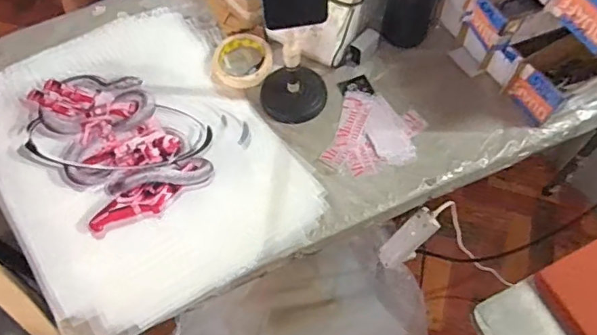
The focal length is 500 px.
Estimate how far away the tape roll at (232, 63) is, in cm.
85.1
